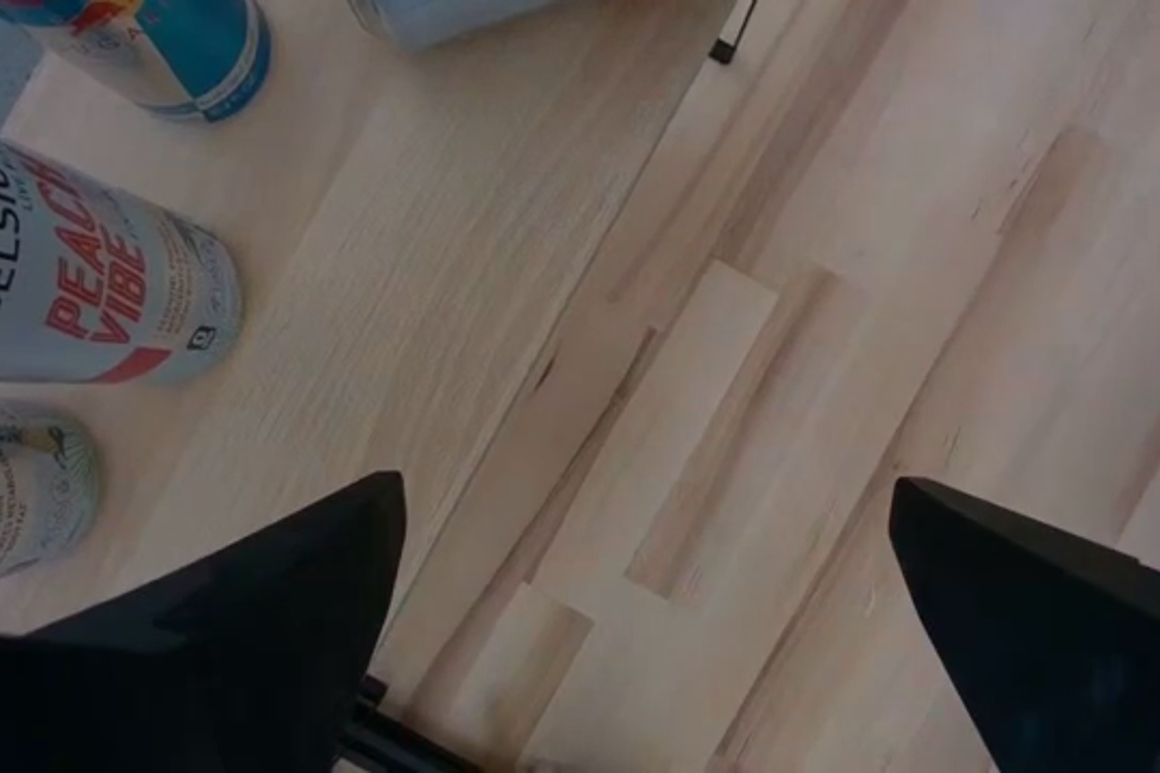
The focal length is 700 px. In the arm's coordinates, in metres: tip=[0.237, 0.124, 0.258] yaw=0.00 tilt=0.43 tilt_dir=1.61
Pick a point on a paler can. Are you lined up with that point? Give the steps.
Paler can: pixel (5, 460)
Spot straight below the gripper: (633, 467)
Gap right in the picture ~ -0.176 m
Gap up in the picture ~ 0.007 m
Picture right, in the arm's axes = (cos(yaw), sin(yaw)) = (cos(0.00), sin(0.00)) = (1.000, 0.000)
Picture up, in the arm's axes = (-sin(yaw), cos(yaw)) = (0.000, 1.000)
Move = gap right * picture right + gap up * picture up = -0.176 * (1.000, 0.000) + 0.007 * (0.000, 1.000) = (-0.176, 0.007) m
Goal = tip + move = (0.237, 0.124) + (-0.176, 0.007) = (0.061, 0.131) m
Length of the move = sqrt((-0.176)**2 + 0.007**2) = 0.176 m
Lined up (within 0.02 m)? 0.176 >= 0.02, so no
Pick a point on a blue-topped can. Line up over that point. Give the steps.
Blue-topped can: pixel (177, 52)
Spot straight below the gripper: (633, 467)
Gap right in the picture ~ -0.131 m
Gap up in the picture ~ 0.122 m
Picture right, in the arm's axes = (cos(yaw), sin(yaw)) = (cos(0.00), sin(0.00)) = (1.000, 0.000)
Picture up, in the arm's axes = (-sin(yaw), cos(yaw)) = (0.000, 1.000)
Move = gap right * picture right + gap up * picture up = -0.131 * (1.000, 0.000) + 0.122 * (0.000, 1.000) = (-0.131, 0.122) m
Goal = tip + move = (0.237, 0.124) + (-0.131, 0.122) = (0.106, 0.246) m
Length of the move = sqrt((-0.131)**2 + 0.122**2) = 0.179 m
Already lined up (within 0.02 m)? 0.179 >= 0.02, so no
